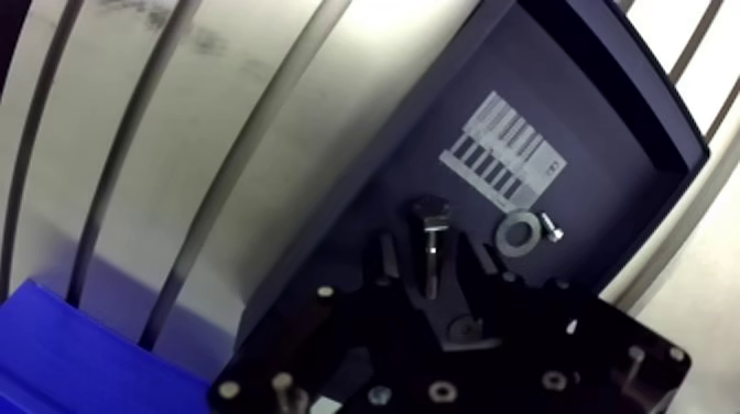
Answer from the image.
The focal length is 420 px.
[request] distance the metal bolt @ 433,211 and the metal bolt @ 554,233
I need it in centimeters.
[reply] approximately 6.3 cm
